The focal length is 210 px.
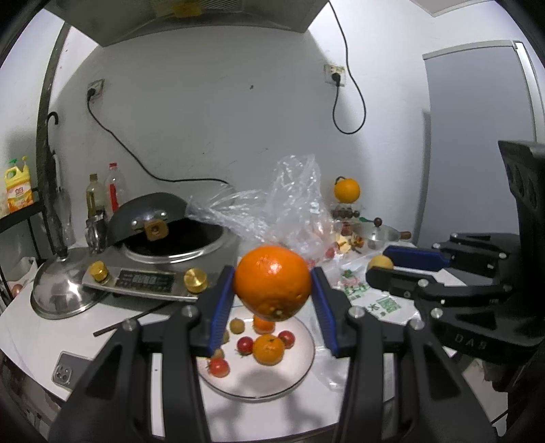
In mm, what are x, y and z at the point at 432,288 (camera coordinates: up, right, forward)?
(-41, 96, 92)

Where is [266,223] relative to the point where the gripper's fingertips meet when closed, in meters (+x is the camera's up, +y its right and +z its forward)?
(0.027, -0.011, 0.438)

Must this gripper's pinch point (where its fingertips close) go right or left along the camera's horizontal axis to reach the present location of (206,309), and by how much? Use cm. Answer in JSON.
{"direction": "left", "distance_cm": 2.7}

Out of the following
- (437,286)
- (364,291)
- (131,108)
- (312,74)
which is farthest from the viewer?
(312,74)

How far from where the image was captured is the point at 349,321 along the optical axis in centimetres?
7.2

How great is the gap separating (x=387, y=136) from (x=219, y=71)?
2.488 ft

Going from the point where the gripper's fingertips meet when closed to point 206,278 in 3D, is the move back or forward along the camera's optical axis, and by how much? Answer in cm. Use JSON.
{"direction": "forward", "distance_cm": 19.1}

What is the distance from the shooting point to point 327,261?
53.0 centimetres

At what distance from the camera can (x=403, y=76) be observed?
70.9 cm

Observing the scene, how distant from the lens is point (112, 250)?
38.5 centimetres

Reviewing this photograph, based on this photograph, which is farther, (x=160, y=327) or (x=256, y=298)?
(x=256, y=298)

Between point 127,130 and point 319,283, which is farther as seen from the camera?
point 127,130

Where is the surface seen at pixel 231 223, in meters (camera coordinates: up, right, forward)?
(-0.007, -0.099, 0.523)

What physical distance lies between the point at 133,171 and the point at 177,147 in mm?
201

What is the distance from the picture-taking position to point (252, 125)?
2.270 feet

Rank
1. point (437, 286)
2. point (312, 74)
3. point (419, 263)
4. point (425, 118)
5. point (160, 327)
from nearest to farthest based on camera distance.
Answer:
1. point (160, 327)
2. point (437, 286)
3. point (419, 263)
4. point (312, 74)
5. point (425, 118)

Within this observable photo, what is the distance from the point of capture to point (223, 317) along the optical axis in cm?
8.5

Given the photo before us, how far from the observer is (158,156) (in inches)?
25.85

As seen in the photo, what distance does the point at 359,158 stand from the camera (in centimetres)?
79.9

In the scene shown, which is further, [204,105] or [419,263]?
[204,105]

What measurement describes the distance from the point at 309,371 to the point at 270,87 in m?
0.822

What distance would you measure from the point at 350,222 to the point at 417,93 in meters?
0.836

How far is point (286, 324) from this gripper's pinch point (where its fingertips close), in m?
0.227

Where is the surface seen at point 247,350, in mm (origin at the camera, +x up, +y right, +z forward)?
(-184, -33, 252)

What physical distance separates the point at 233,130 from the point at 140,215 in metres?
0.437

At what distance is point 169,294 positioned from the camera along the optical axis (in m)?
0.305

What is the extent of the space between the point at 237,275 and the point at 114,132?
0.841 meters
